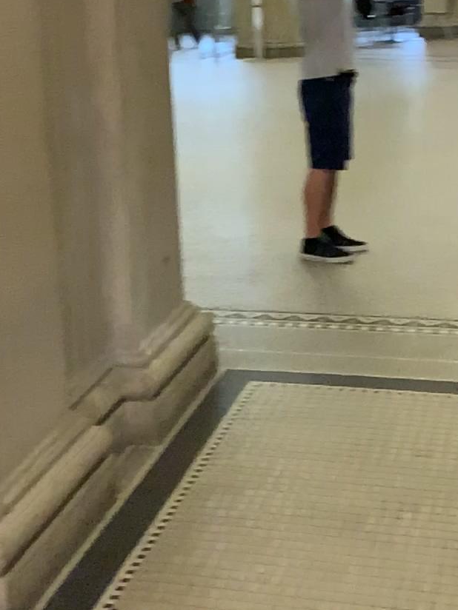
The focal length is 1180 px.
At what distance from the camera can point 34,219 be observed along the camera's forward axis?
9.94 ft

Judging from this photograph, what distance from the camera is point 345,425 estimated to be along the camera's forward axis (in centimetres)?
385

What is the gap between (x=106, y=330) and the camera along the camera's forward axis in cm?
366

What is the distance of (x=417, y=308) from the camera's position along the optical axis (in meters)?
4.91

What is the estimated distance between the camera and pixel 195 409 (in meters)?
4.06

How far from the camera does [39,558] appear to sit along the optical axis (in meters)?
3.01

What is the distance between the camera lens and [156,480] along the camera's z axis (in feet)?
11.5
